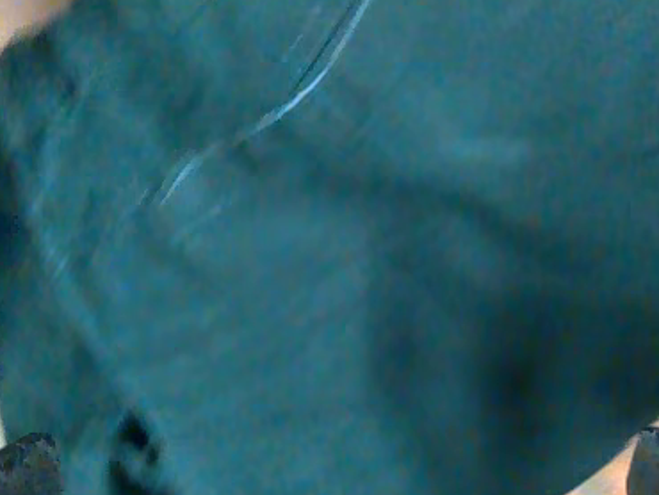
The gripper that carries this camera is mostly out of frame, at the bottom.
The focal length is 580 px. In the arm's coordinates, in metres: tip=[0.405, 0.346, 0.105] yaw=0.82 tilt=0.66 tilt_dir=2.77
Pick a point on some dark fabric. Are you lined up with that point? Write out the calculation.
Dark fabric: at (355, 307)
Spot straight below the gripper: (410, 435)
Gap right in the picture ≈ -0.016 m
Gap up in the picture ≈ 0.036 m
Picture right, in the arm's axes = (cos(yaw), sin(yaw)) = (cos(0.82), sin(0.82)) = (0.682, 0.731)
Picture up, in the arm's axes = (-sin(yaw), cos(yaw)) = (-0.731, 0.682)
Move = gap right × picture right + gap up × picture up = -0.016 × (0.682, 0.731) + 0.036 × (-0.731, 0.682) = (-0.037, 0.013) m
Goal = tip + move = (0.405, 0.346) + (-0.037, 0.013) = (0.368, 0.359) m
Distance to move = √((-0.037)² + 0.013²) = 0.039 m
Lined up (within 0.02 m)? 0.039 ≥ 0.02, so no
